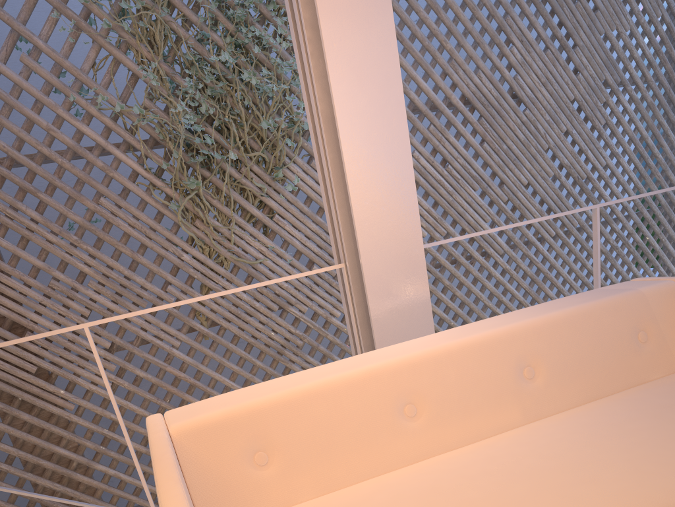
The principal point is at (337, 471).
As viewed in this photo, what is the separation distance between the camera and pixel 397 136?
109 centimetres

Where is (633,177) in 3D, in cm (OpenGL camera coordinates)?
(191, 190, -350)

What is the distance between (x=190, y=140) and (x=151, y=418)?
2005 millimetres

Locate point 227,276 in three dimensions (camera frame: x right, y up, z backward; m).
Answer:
(-0.52, 0.91, -2.53)

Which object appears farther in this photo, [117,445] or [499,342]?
[117,445]

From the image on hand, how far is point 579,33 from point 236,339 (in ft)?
8.58

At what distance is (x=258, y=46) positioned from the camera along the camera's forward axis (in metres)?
2.37

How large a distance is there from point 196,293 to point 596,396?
79.8 inches

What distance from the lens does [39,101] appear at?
81.6 inches

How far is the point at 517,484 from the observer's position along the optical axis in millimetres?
672

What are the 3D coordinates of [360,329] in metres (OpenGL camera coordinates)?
(0.05, 0.33, -1.26)

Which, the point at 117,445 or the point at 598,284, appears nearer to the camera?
the point at 598,284

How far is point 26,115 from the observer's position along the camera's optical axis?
6.74 feet

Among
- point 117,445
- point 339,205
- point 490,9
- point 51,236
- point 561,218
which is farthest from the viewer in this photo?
point 117,445

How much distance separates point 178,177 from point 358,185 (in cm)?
158

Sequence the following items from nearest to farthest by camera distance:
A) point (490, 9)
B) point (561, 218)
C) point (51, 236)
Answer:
1. point (51, 236)
2. point (490, 9)
3. point (561, 218)

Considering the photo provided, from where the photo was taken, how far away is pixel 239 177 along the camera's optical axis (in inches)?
96.1

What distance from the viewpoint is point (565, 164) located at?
3233 mm

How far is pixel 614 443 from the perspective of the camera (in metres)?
0.72

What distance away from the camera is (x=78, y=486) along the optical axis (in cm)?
256

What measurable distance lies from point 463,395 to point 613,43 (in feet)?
11.8

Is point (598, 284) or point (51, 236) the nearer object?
point (598, 284)

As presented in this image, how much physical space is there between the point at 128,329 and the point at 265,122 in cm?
109
